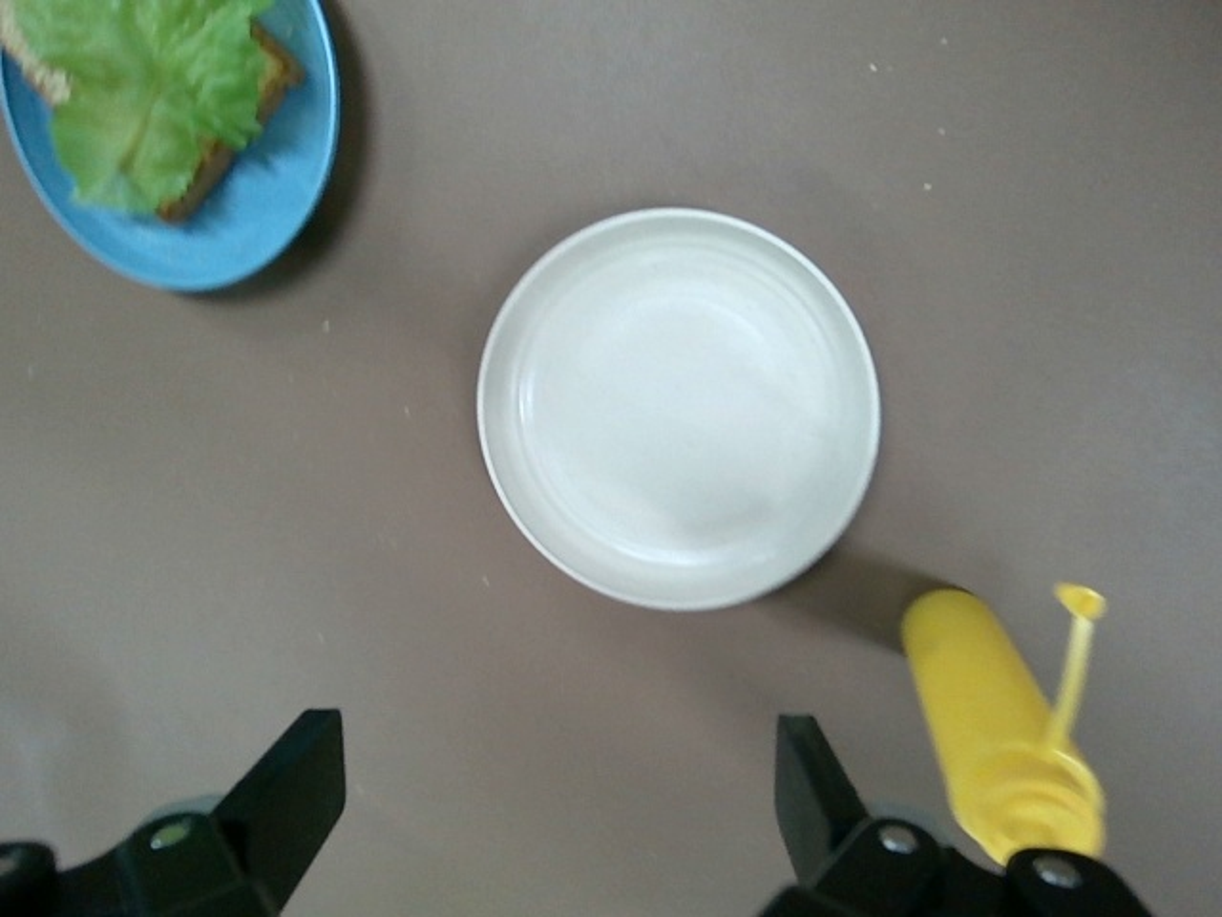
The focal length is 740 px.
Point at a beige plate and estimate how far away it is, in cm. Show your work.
Location: (680, 405)
Edge pixels: (478, 409), (881, 409)
Span in pixels = 881 − 478 = 403 px
True span ≈ 19.8 cm
Depth = focal length × true span ÷ span in pixels = 740 × 19.8 ÷ 403 = 36.4 cm
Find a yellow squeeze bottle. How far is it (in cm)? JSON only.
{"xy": [993, 744], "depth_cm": 25.9}
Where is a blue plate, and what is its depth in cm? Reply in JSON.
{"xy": [247, 228], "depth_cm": 39.4}
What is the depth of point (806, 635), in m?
0.40
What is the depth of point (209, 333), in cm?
43.3
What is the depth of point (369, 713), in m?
0.48
